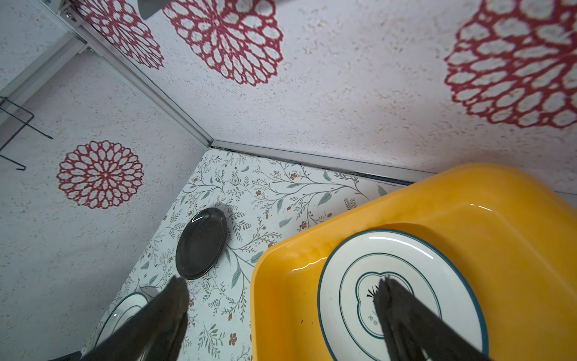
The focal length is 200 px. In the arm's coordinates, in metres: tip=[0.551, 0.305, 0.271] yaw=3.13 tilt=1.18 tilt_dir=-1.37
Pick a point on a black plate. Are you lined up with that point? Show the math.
Black plate: at (203, 237)
Where the gripper would land if it went straight down: (367, 321)
Error right in the image ≈ -0.330 m
Error up in the image ≈ 0.166 m
Image right, in the arm's axes = (cos(yaw), sin(yaw)) = (cos(3.13), sin(3.13)) = (-1.000, 0.012)
Image up, in the arm's axes = (-sin(yaw), cos(yaw)) = (-0.012, -1.000)
Move = error right × image right + error up × image up = -0.330 × (-1.000, 0.012) + 0.166 × (-0.012, -1.000) = (0.328, -0.170) m
New position = tip + move = (0.551, 0.305) + (0.328, -0.170) = (0.879, 0.135) m
Distance to move = √(0.328² + (-0.170)²) = 0.369 m
Lined up (within 0.02 m)? 0.369 ≥ 0.02, so no
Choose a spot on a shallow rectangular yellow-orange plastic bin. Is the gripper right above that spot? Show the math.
Shallow rectangular yellow-orange plastic bin: at (499, 223)
Where the gripper would land if it went straight down: (367, 321)
Error right in the image ≈ 0.177 m
Error up in the image ≈ 0.085 m
Image right, in the arm's axes = (cos(yaw), sin(yaw)) = (cos(3.13), sin(3.13)) = (-1.000, 0.012)
Image up, in the arm's axes = (-sin(yaw), cos(yaw)) = (-0.012, -1.000)
Move = error right × image right + error up × image up = 0.177 × (-1.000, 0.012) + 0.085 × (-0.012, -1.000) = (-0.178, -0.083) m
New position = tip + move = (0.551, 0.305) + (-0.178, -0.083) = (0.373, 0.222) m
Distance to move = √((-0.178)² + (-0.083)²) = 0.196 m
Lined up (within 0.02 m)? 0.196 ≥ 0.02, so no
